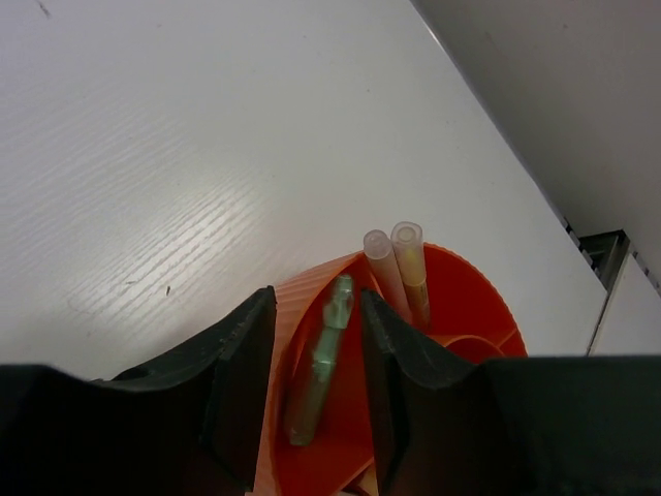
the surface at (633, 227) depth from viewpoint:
465 mm
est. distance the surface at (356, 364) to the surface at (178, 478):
120 mm
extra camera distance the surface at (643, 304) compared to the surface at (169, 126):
231 mm
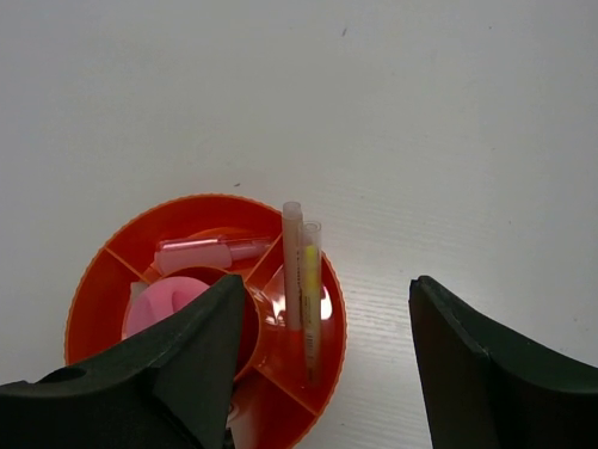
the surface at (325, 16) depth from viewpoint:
405 mm
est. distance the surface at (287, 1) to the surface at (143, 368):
398 mm
